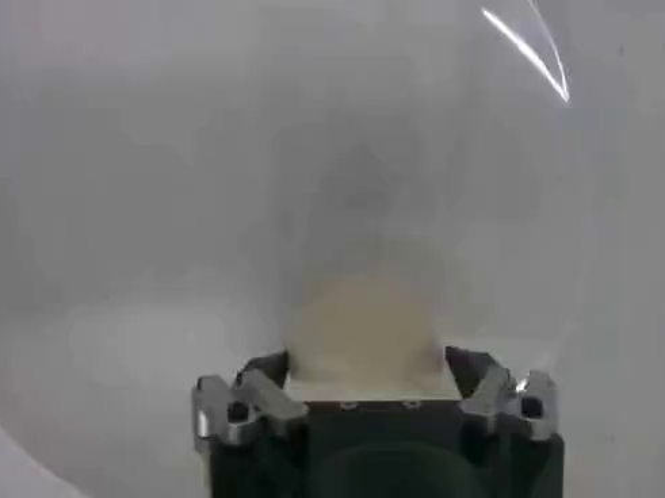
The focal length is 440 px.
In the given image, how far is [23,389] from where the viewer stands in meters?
0.19

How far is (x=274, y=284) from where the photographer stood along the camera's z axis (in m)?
0.22

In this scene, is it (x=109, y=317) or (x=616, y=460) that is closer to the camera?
(x=109, y=317)

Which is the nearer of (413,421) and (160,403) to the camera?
(413,421)

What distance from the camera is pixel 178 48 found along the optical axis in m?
0.20

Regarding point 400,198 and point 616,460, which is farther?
point 616,460

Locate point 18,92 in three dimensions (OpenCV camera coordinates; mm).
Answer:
(-127, -63, 182)

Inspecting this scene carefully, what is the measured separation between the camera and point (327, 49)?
212mm

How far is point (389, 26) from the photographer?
21.5 centimetres

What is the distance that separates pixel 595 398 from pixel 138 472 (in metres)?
0.27

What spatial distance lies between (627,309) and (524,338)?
0.277 ft

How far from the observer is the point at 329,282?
22.4 centimetres

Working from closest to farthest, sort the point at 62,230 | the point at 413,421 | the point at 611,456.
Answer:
the point at 413,421 → the point at 62,230 → the point at 611,456

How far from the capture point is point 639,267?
0.28 m

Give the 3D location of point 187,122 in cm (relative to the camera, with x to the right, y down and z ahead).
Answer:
(-6.5, -5.7, 20.2)

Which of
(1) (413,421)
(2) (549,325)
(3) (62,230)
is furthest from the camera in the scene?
(2) (549,325)

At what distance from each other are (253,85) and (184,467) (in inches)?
7.22

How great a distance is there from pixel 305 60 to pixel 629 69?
0.670ft

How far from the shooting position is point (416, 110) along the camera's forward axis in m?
0.23

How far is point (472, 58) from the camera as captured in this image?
0.22m

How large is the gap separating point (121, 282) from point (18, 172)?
0.197 feet

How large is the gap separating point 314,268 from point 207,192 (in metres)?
0.06

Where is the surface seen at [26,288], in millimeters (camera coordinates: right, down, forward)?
(-130, 17, 190)
